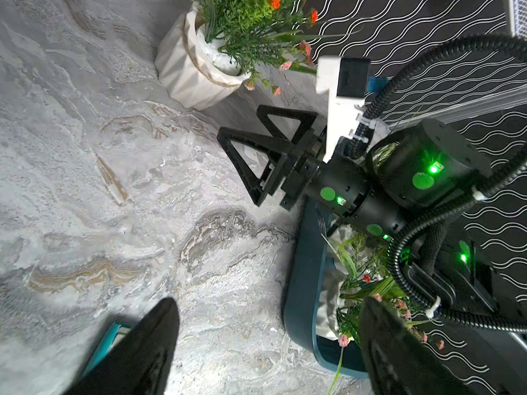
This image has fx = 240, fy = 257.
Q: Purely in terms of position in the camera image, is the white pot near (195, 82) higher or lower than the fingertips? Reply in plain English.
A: In the camera image, the white pot near (195, 82) appears higher than the fingertips.
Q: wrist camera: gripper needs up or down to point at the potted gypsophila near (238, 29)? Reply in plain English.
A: To point right at the potted gypsophila near (238, 29), the image-frame shift for the gripper is up.
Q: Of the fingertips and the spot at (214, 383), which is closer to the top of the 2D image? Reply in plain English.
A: The fingertips are nearer the top of the 2D image than the spot at (214, 383).
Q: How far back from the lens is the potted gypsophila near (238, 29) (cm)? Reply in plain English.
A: In this image, the depth of the potted gypsophila near (238, 29) is roughly 22.4 cm.
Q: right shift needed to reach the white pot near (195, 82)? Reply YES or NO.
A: NO.
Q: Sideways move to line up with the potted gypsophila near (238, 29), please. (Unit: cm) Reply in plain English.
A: Lining my fingers up with the potted gypsophila near (238, 29) takes a sideways move of 3.0 cm to the left.
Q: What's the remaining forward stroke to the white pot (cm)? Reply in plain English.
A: To be level with the white pot, the gripper must still advance 21.1 cm.
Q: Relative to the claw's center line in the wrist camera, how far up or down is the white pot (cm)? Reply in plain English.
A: In the end effector frame, the vertical misalignment between the approach axis and the white pot is 5.5 cm up.
